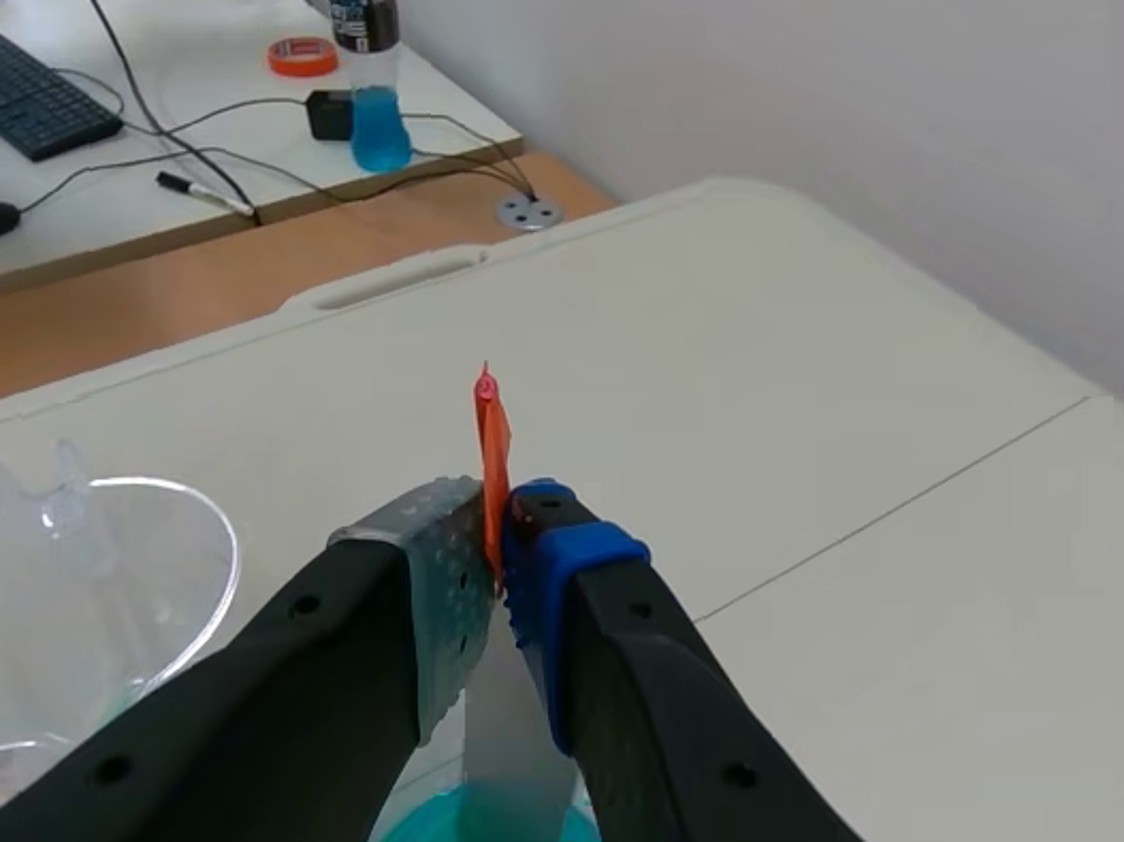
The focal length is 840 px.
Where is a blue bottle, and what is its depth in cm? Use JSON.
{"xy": [365, 20], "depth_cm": 82.5}
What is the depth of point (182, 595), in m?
0.294
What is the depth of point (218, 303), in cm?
78.4
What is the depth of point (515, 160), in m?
0.988
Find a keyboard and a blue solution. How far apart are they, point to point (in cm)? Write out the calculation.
Keyboard: at (5, 88), depth ≈ 100.1 cm
Blue solution: at (380, 141), depth ≈ 93.0 cm
Gap in the image plane ≈ 48.6 cm
Depth gap = 100.1 − 93.0 = 7.1 cm
Total distance = √(gap in the image plane² + depth gap²) = √(48.6² + 7.1²) = 49.1 cm
